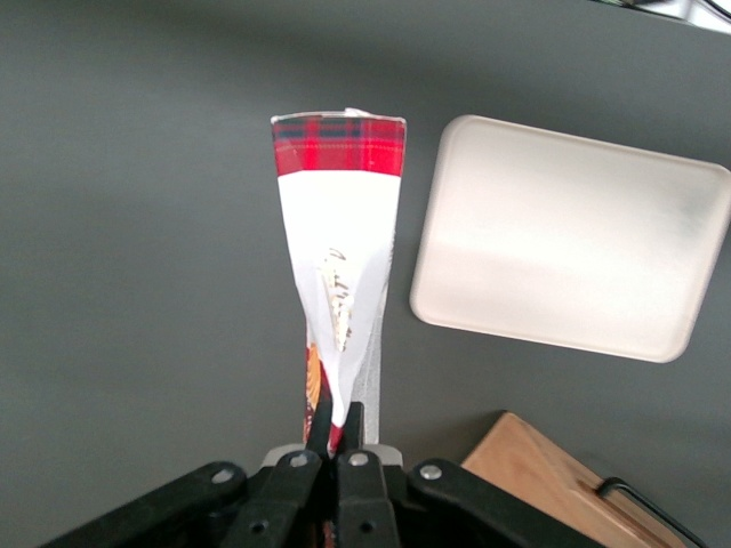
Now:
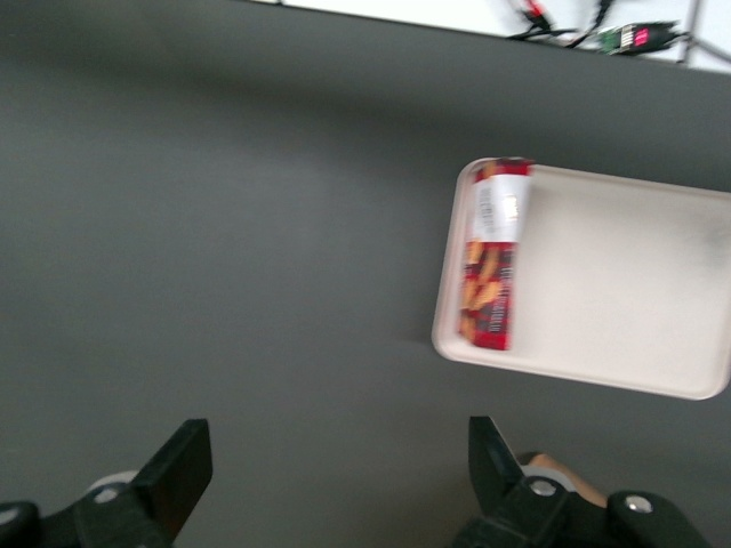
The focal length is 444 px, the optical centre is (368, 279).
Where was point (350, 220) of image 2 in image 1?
hidden
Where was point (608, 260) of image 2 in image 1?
[588, 227]
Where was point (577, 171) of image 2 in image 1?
[565, 134]
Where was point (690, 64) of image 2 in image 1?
[691, 20]
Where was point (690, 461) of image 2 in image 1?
[643, 416]
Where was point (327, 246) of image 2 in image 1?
hidden
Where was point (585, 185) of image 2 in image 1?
[572, 148]
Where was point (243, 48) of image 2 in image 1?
out of view
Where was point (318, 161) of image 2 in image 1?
[293, 110]
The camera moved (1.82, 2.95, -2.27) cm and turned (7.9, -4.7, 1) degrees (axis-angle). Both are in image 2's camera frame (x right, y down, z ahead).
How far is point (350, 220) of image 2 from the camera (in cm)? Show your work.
Same point in image 1: hidden, so can't triangulate
Estimated depth ≈ 58.8 cm
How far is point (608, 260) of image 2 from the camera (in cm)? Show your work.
Same point in image 1: (588, 227)
Lens distortion: small
Corrected for the turn = (588, 227) rotated by (-7.9, 4.7, -1) degrees = (633, 283)
Parallax in x = 633 − 608 = 25 px
Pixels from centre = 633 − 368 = 265 px
Depth = (focal length × move right − pixels from centre × move ahead) ÷ parallax = (444 × 1.82 − 265 × (-2.27)) ÷ 25 = (808.08 − (-601.55)) ÷ 25 = 1409.63 ÷ 25 = 56.4 cm
